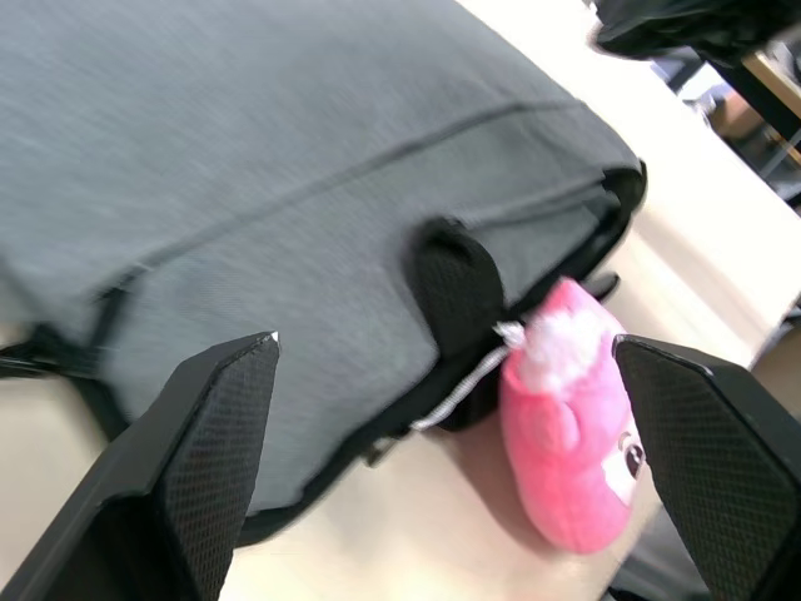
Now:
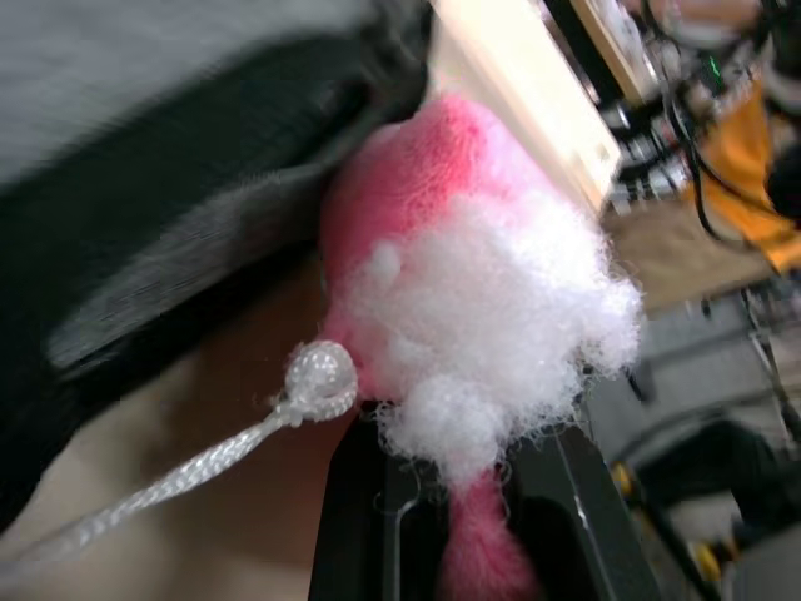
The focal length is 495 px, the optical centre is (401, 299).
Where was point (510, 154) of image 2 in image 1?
[577, 321]
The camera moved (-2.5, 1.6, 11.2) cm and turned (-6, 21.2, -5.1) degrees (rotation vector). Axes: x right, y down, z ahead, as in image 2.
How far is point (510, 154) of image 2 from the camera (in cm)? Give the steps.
Match in image 1: (577, 321)
Lens distortion: small
Without the rotation = (577, 321) rotated by (6, -21.2, 5.1) degrees = (387, 276)
Disparity in x = 387 - 510 = -123 px
Pixels from centre = 387 - 401 = -14 px
Depth = (focal length · move right - pixels from centre · move ahead) / disparity = (495 · (-2.5) - (-14) · 11.2) / (-123) = (-1237.5 - (-156.8)) / (-123) = -1080.7 / (-123) = 8.8 cm
